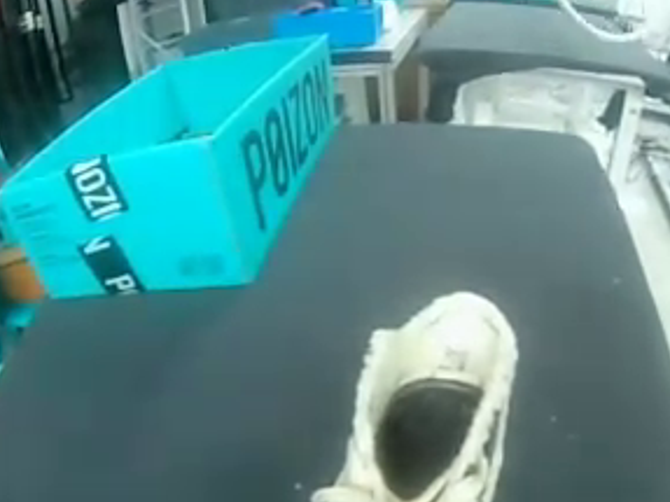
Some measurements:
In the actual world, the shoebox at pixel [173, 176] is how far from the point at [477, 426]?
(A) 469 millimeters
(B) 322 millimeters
B
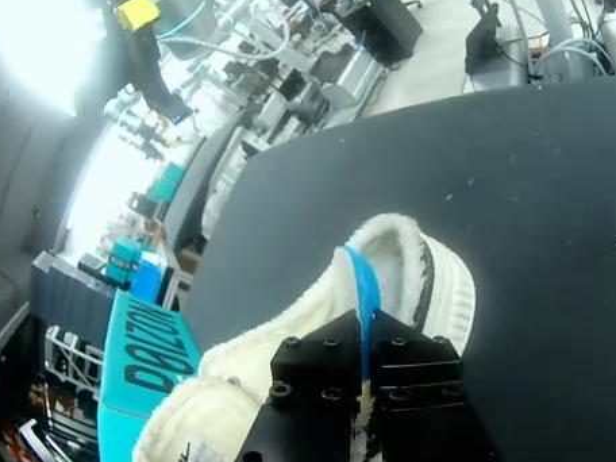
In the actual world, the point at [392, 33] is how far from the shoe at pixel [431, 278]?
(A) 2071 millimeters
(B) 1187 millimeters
A
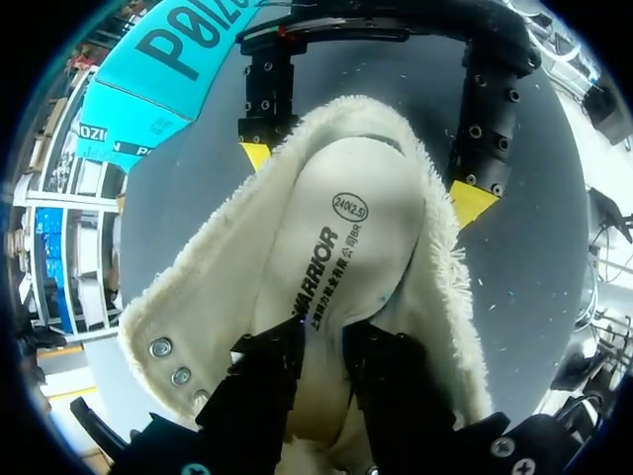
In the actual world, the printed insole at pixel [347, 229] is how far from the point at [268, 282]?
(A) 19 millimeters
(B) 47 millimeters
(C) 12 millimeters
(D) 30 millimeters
B
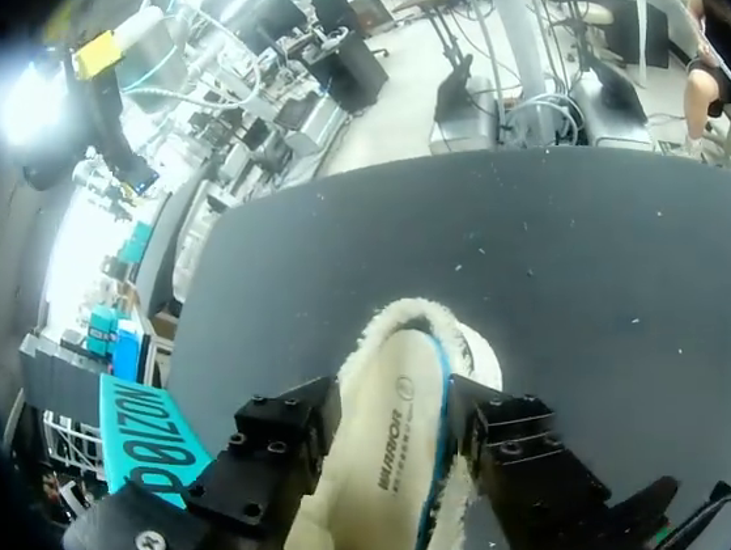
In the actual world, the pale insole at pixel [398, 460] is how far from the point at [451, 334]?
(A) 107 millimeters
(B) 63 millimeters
B
